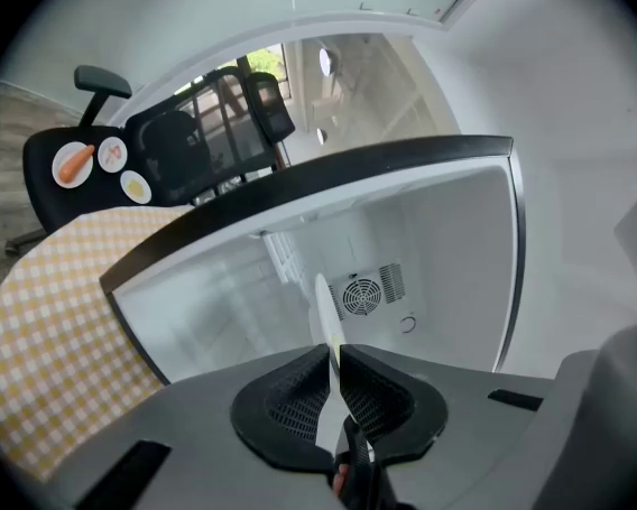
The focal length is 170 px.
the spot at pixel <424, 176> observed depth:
100 mm
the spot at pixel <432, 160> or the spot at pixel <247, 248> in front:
the spot at pixel <432, 160>
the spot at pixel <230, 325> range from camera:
287 mm
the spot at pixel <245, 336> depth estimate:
316 mm
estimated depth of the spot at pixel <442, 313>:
273 mm
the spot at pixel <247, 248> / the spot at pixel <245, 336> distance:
182 mm
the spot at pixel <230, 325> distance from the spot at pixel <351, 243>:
278 mm
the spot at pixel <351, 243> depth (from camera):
318 mm
